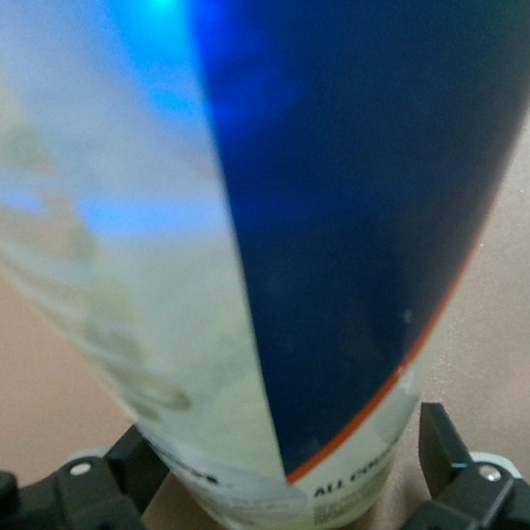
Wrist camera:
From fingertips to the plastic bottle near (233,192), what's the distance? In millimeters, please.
Around 106 millimeters, I'd say.
